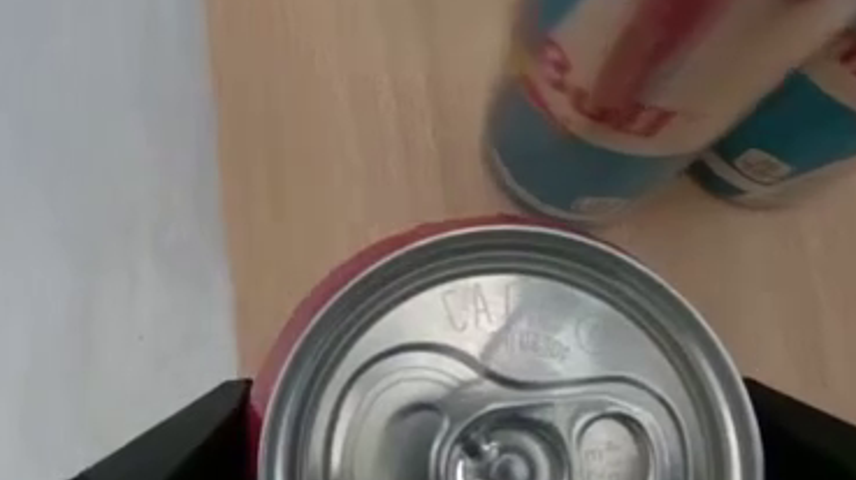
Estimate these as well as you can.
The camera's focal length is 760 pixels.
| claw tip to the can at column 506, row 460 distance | 2 cm |
